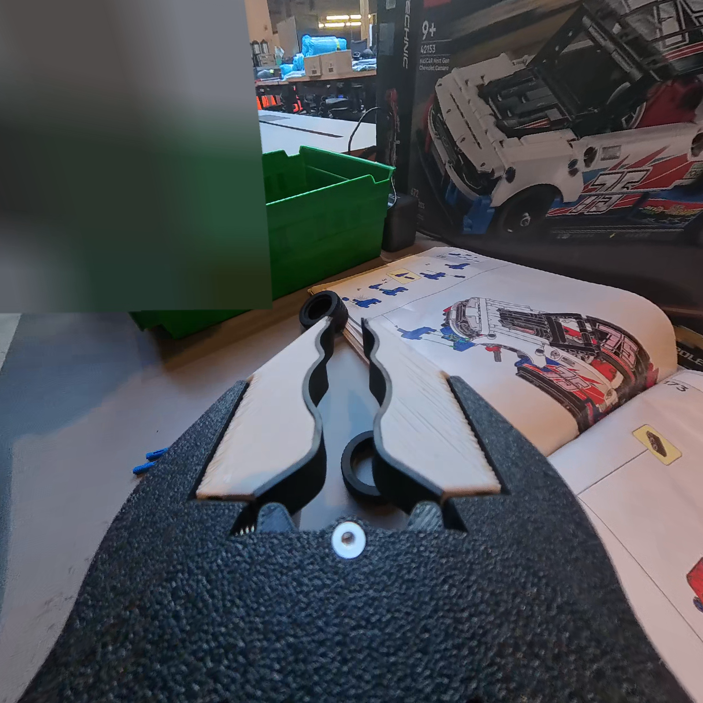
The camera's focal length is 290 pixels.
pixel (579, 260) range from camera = 269 millimeters.
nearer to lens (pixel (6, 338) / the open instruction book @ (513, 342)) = The open instruction book @ (513, 342).
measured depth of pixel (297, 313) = 315 millimeters.
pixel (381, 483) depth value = 77 millimeters.
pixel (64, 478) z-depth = 199 millimeters.
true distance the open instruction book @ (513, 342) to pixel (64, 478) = 322 millimeters.
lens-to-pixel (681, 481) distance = 157 millimeters.
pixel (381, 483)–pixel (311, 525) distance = 117 millimeters.
